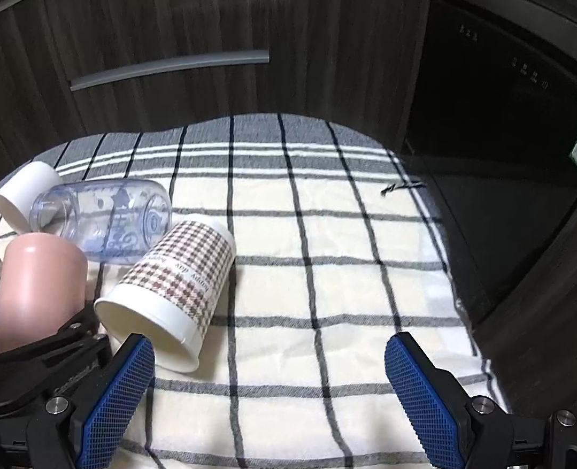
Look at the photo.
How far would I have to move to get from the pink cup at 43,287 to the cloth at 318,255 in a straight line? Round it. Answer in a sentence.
They're about 0.21 metres apart.
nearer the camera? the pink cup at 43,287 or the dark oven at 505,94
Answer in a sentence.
The pink cup is closest.
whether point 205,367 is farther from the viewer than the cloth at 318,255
no
